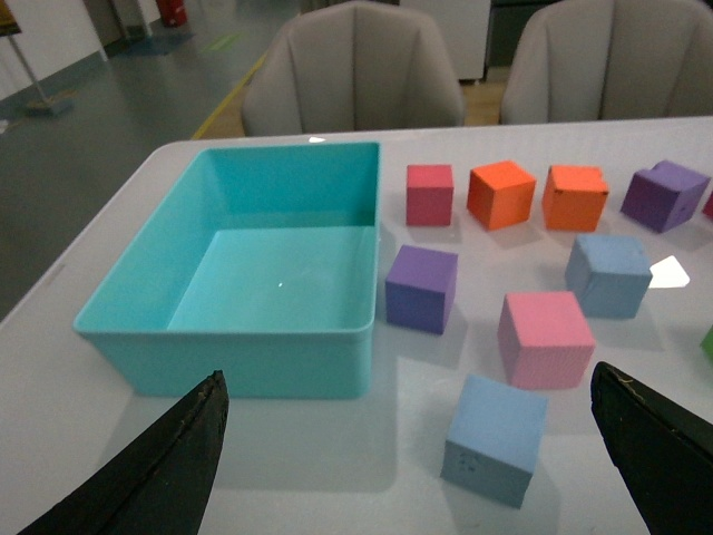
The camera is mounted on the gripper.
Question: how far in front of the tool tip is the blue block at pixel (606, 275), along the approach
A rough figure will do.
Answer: 0.28 metres

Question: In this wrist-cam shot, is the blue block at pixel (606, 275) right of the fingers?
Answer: Yes

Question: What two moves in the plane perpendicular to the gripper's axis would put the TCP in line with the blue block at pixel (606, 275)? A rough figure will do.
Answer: 0.22 metres right and 0.14 metres down

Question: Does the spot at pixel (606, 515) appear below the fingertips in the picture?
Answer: Yes

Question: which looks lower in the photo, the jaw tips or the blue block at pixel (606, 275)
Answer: The jaw tips

